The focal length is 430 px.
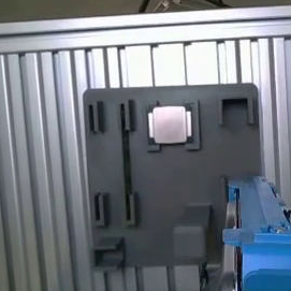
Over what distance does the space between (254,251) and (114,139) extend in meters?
0.406

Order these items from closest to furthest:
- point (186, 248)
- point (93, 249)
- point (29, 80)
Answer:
point (186, 248)
point (93, 249)
point (29, 80)

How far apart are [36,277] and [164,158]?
0.217 m

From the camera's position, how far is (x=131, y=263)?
1.717 feet

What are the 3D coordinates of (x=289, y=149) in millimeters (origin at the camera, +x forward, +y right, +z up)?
(493, 172, -5)

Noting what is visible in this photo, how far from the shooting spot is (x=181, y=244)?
37.3cm

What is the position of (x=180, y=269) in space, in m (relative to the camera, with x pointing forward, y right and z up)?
(0.521, 0.042, -0.153)

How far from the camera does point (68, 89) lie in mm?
535

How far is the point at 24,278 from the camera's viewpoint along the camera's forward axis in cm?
55.1

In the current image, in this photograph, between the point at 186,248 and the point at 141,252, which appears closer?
the point at 186,248

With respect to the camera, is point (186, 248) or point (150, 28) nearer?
point (186, 248)

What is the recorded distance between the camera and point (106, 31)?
528 millimetres

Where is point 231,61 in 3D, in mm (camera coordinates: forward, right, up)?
(502, 102, 100)

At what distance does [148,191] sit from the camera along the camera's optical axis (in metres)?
0.514

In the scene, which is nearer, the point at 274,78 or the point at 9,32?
the point at 274,78

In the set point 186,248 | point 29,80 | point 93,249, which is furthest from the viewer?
point 29,80

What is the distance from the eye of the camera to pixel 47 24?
0.536 metres

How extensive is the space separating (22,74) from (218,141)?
9.83 inches

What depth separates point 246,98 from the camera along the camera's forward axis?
1.591ft

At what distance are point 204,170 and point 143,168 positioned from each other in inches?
2.86

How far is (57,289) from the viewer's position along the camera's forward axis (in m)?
0.545

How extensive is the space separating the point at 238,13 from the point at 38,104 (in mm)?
264

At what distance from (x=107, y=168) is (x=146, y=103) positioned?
0.090 m
